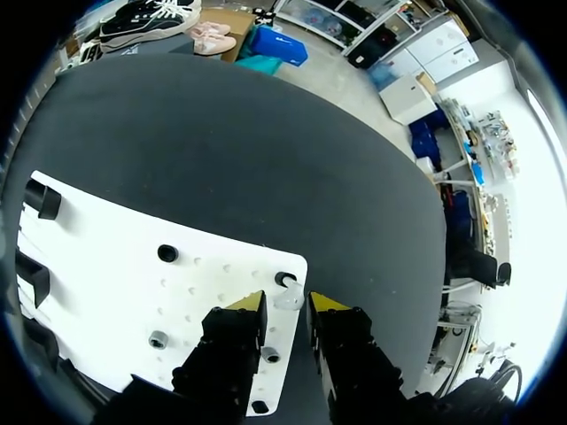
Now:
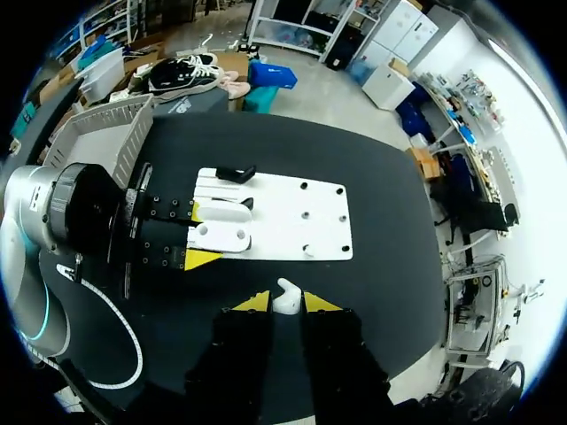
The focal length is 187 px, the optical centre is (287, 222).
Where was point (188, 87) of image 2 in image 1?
[142, 31]
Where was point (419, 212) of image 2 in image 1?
[431, 291]
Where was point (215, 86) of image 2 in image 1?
[180, 32]
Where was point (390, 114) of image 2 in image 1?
[401, 128]
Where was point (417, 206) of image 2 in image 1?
[432, 282]
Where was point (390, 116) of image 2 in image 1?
[401, 130]
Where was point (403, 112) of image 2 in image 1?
[416, 131]
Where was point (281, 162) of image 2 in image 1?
[150, 161]
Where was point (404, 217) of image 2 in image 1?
[410, 308]
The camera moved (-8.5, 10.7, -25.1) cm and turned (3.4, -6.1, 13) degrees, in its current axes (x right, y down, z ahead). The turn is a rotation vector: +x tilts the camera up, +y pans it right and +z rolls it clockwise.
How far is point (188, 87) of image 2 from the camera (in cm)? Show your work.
Match in image 1: (142, 31)
Lens distortion: too large to triangulate
Depth ≈ 46.2 cm
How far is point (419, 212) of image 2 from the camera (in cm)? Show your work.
Match in image 1: (431, 291)
Lens distortion: too large to triangulate
Depth ≈ 46.8 cm
